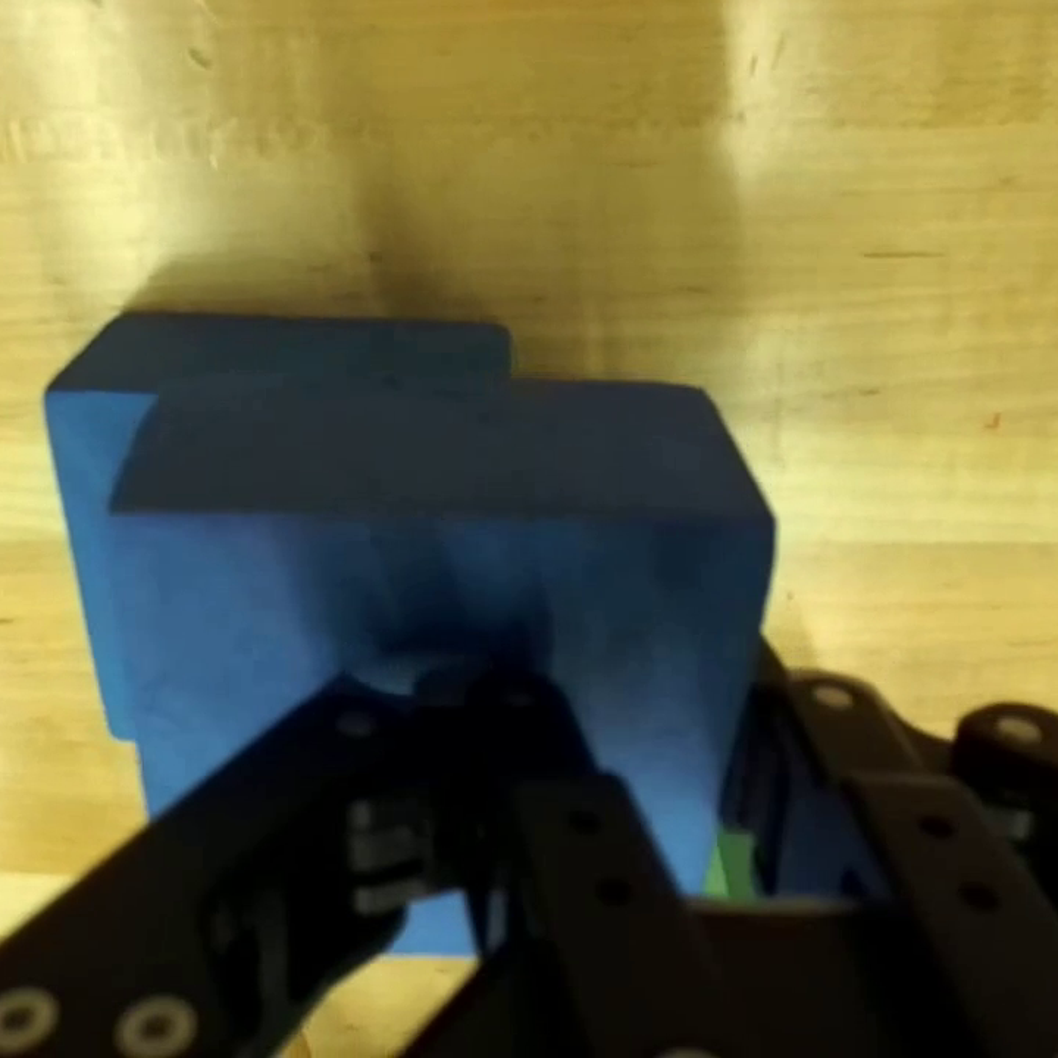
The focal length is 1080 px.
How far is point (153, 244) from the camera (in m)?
0.192
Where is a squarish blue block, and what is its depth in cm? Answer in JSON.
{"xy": [362, 519], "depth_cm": 12.5}
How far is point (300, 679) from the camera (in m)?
0.135
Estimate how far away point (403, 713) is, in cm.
12.5
